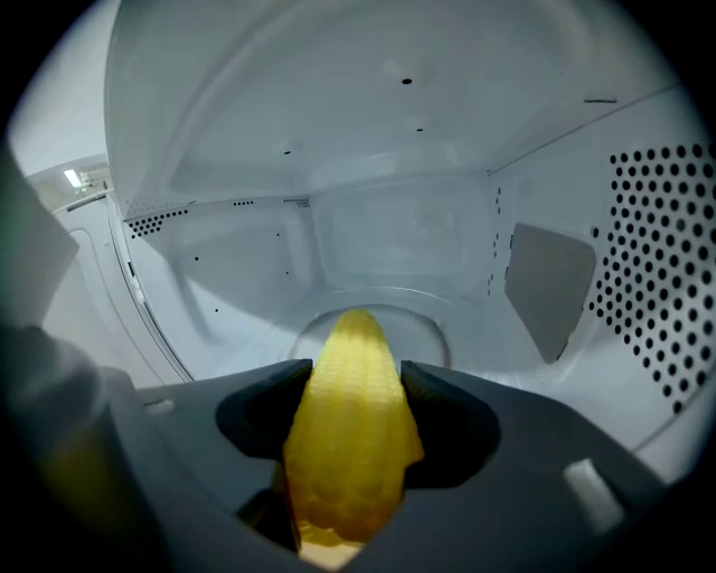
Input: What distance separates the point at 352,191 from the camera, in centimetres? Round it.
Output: 25 cm.
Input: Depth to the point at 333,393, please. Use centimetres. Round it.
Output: 7 cm.
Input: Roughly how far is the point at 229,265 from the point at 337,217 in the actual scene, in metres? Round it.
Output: 0.18 m.
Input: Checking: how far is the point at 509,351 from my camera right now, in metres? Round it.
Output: 0.12 m.
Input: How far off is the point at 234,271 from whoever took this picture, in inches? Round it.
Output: 8 in.
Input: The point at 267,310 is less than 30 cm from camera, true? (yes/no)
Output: Yes.
